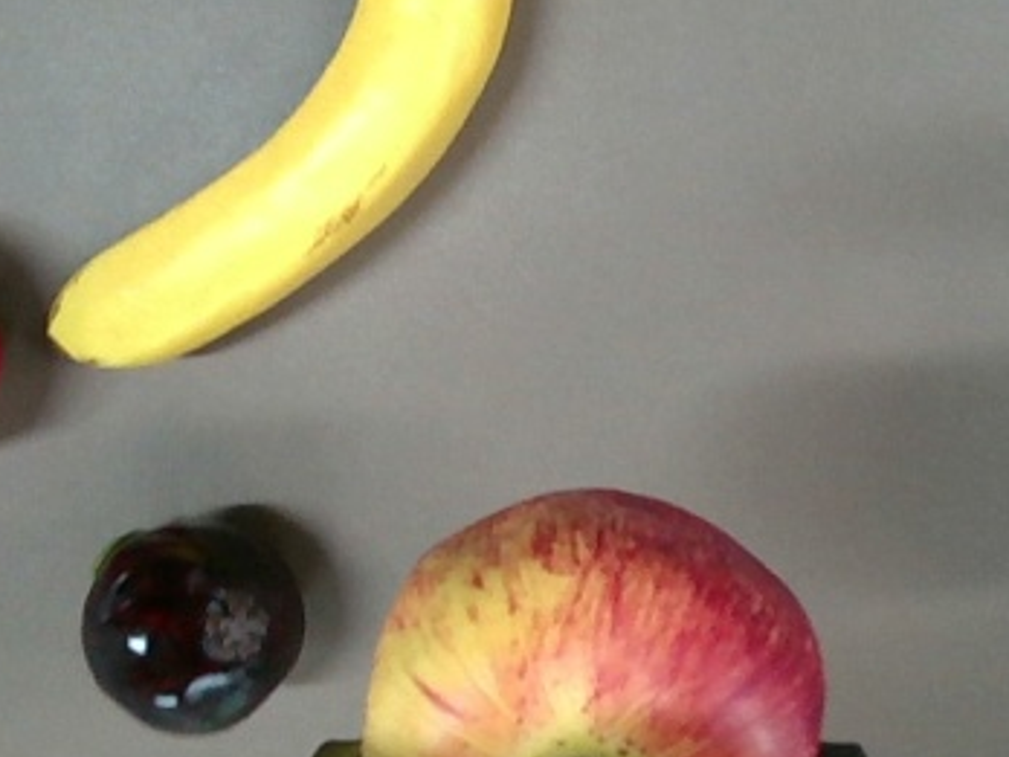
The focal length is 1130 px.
[request] I'd like the distance from the camera to the yellow banana. (Unit: cm)
[reply] 28.9
[request] Before I pick it up, is the small dark plum-like fruit wider than 10 cm? Yes or no?
[reply] No.
[request] Of the small dark plum-like fruit and the small red-and-yellow apple, which sits deeper in the scene?
[reply] small dark plum-like fruit
